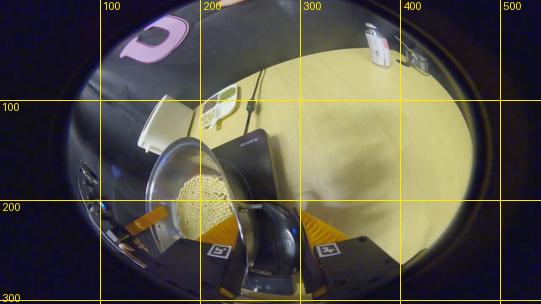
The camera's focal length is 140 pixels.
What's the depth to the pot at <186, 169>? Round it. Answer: It's 0.21m away.
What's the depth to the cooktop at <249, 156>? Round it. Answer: Roughly 0.21m from the viewpoint.
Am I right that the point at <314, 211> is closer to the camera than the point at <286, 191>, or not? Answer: Yes
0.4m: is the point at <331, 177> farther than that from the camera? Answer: No
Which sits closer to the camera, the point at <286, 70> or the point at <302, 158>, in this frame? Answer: That would be the point at <302, 158>.
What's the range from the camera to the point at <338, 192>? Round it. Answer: Looks like 0.18m.
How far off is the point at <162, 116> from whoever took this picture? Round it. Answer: 0.32m, roughly.
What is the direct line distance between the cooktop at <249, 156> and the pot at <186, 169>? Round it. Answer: About 0.12m.
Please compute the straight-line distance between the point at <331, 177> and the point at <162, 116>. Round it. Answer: Roughly 0.51m in a straight line.
